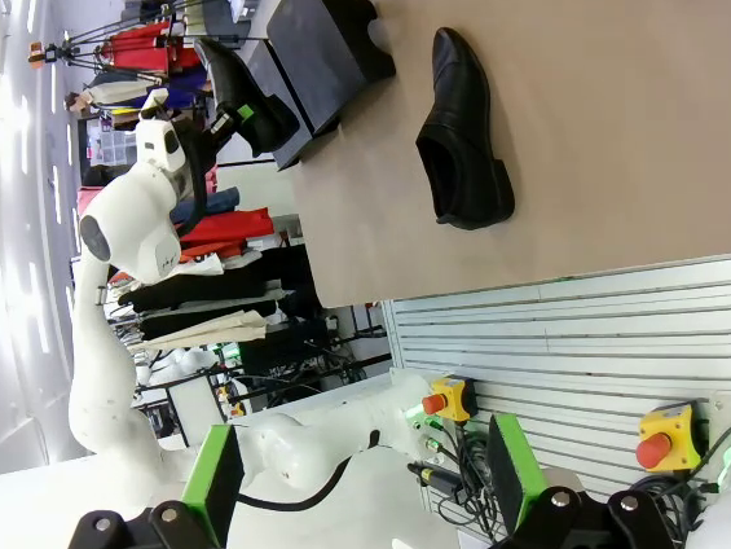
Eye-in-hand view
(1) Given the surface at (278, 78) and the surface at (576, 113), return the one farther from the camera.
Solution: The surface at (278, 78).
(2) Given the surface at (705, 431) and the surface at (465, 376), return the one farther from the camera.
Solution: The surface at (465, 376).
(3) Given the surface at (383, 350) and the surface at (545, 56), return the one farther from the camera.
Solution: The surface at (383, 350).
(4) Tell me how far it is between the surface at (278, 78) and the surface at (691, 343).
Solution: Roughly 863 mm.
